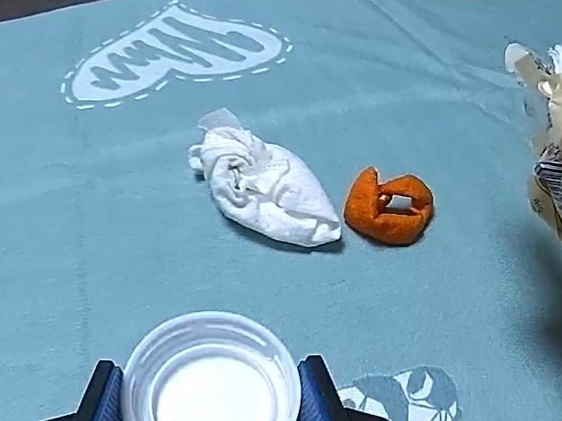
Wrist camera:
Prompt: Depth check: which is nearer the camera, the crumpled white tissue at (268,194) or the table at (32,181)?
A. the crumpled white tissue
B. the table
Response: A. the crumpled white tissue

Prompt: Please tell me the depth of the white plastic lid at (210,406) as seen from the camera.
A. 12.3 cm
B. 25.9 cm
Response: A. 12.3 cm

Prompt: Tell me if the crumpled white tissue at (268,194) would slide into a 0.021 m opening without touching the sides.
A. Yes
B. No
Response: B. No

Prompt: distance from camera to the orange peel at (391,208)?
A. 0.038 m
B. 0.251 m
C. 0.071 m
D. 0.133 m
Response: B. 0.251 m

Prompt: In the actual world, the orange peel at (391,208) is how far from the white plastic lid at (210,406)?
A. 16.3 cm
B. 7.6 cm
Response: A. 16.3 cm

